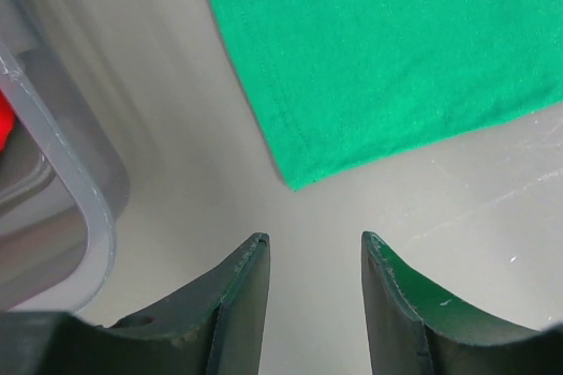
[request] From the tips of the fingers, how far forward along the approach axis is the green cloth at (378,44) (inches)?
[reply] 5.2 inches
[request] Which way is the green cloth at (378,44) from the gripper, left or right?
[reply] right
